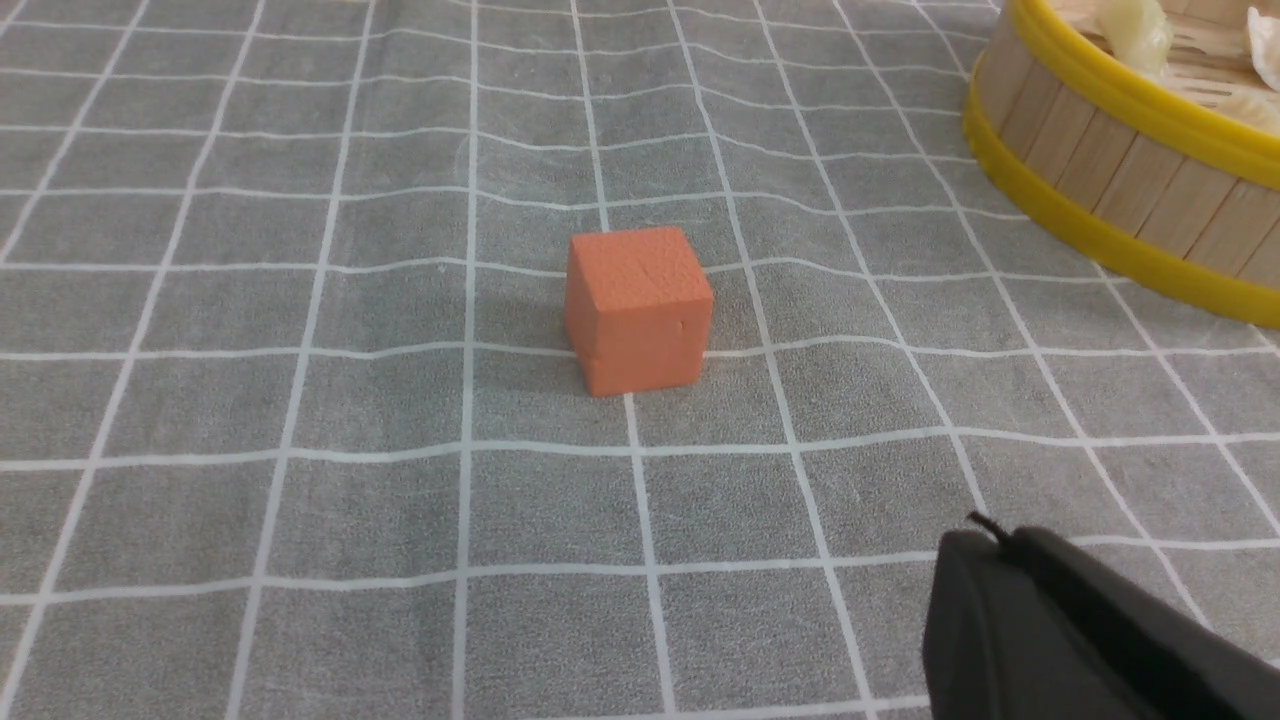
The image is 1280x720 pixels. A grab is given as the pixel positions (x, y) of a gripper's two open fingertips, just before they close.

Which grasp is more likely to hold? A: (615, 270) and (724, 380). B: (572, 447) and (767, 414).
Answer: A

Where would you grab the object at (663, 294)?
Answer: [[538, 342], [718, 320]]

